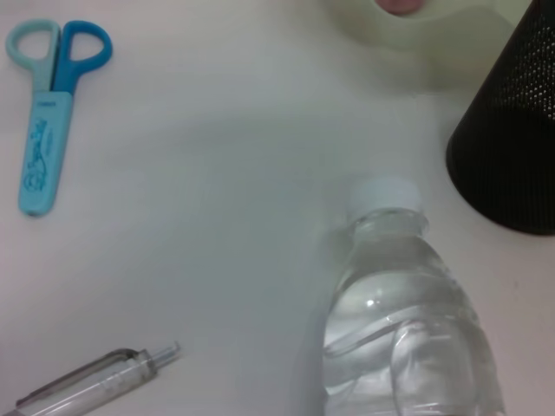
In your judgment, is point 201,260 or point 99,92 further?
point 99,92

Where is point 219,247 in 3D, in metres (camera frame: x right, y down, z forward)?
(-0.029, 0.017, 0.238)

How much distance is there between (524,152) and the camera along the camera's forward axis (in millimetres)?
227

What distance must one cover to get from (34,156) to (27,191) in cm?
1.9

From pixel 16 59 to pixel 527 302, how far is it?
282 mm

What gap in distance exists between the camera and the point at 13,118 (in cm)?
26.3

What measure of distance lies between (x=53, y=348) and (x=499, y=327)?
0.613 feet

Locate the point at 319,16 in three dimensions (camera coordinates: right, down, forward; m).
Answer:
(0.023, -0.120, 0.329)

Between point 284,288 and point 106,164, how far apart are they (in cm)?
10.5

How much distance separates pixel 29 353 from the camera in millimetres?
205

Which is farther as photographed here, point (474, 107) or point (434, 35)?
point (434, 35)

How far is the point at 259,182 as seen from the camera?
0.259m

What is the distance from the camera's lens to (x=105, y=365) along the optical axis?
0.663ft

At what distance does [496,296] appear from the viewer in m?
0.241

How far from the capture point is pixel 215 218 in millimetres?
245

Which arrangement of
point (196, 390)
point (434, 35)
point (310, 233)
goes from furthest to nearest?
point (434, 35) > point (310, 233) > point (196, 390)

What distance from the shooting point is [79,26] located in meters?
0.296

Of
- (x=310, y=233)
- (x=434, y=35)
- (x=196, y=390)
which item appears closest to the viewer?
(x=196, y=390)

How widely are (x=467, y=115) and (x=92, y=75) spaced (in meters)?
0.196

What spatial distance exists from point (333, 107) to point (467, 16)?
0.080 metres

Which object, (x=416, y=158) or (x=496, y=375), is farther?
(x=416, y=158)

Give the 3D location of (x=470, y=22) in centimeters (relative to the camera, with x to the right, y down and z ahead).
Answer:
(9.5, -9.4, 26.8)

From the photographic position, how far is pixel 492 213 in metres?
0.258
